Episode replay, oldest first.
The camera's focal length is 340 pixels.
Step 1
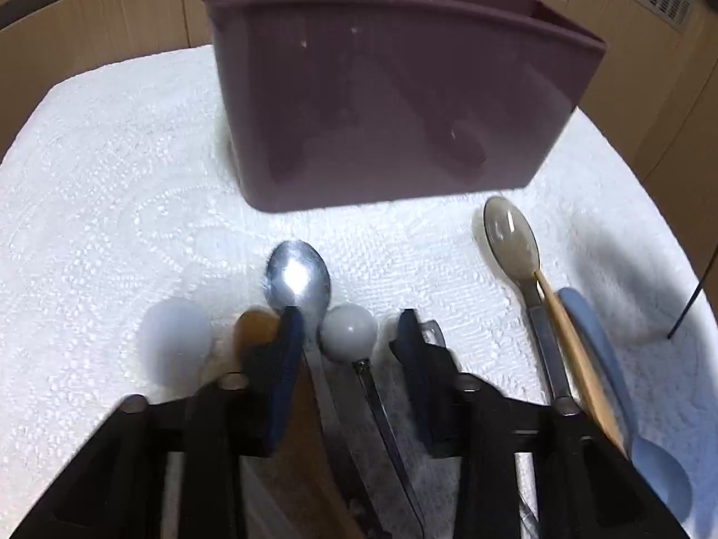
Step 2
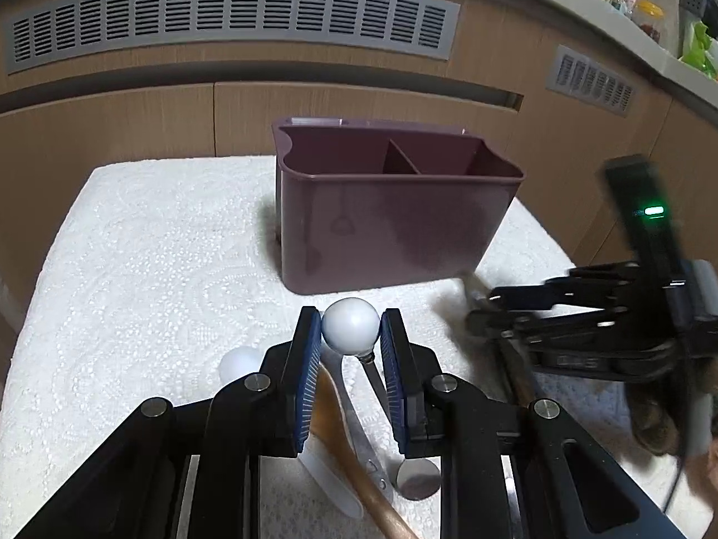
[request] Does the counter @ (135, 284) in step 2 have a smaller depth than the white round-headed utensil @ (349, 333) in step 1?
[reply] nope
